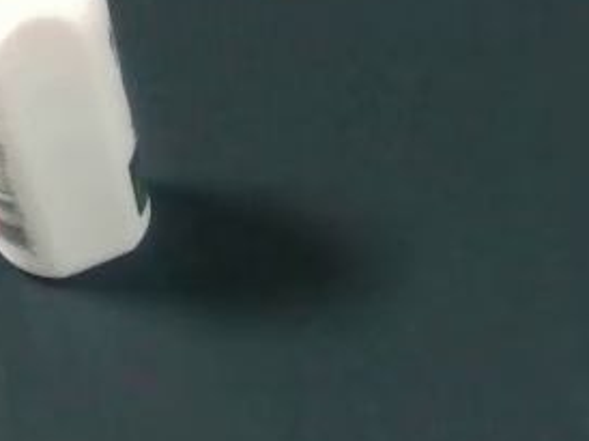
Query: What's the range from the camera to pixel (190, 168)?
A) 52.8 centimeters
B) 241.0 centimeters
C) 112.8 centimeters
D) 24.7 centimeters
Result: A) 52.8 centimeters
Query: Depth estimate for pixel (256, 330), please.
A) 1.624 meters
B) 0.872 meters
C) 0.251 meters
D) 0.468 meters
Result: D) 0.468 meters
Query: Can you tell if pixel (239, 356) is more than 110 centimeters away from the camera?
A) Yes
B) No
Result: B) No
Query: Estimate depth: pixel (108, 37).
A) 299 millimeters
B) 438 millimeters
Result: B) 438 millimeters
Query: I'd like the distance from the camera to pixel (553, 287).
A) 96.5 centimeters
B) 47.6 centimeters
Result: B) 47.6 centimeters
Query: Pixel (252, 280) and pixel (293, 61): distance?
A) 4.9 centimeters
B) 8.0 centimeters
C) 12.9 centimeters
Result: C) 12.9 centimeters
